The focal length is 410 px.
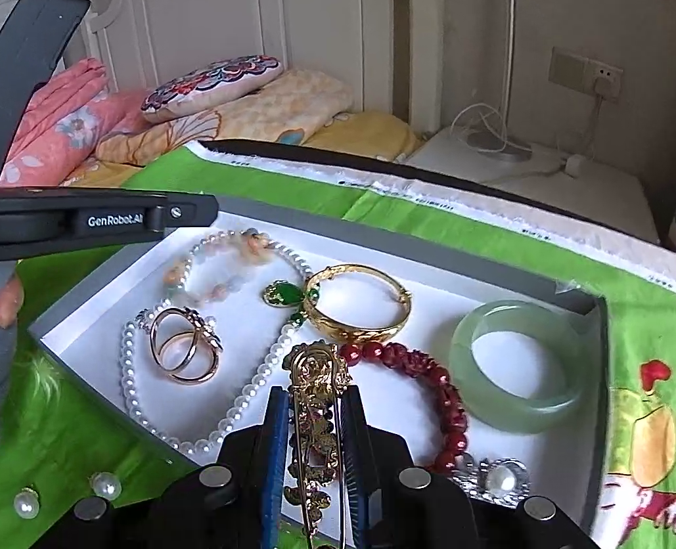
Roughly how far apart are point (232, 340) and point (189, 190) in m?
0.21

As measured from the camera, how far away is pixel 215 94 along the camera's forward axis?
2.717ft

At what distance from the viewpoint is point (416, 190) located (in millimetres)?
355

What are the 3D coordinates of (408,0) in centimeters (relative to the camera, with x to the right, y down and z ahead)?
(17.5, -64.4, 78.3)

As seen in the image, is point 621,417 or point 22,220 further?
point 621,417

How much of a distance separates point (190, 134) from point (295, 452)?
2.732 ft

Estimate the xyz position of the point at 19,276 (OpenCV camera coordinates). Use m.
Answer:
(-0.276, -0.003, 0.272)

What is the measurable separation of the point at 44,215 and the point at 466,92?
990 mm

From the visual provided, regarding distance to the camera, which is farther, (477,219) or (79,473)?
(477,219)

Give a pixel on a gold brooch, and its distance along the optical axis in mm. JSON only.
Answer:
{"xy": [314, 426], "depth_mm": 115}

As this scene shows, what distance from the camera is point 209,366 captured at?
20.3cm

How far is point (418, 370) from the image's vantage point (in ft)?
0.62

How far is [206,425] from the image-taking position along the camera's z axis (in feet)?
0.57

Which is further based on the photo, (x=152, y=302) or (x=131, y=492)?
(x=152, y=302)

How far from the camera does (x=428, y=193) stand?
0.35 meters

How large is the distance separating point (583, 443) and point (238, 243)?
0.24 meters

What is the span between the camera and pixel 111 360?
205 millimetres

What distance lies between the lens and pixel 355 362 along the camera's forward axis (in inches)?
7.84
